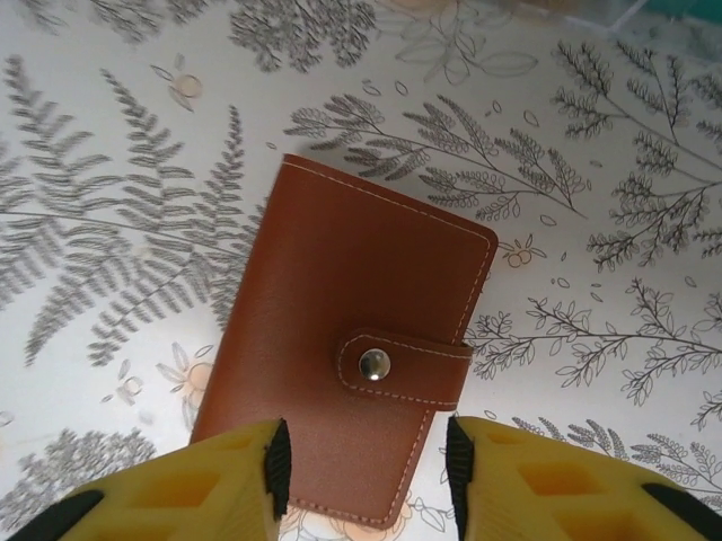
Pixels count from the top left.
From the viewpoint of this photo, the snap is 134 millimetres away.
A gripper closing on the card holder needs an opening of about 78 millimetres.
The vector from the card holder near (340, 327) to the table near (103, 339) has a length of 84 millimetres.
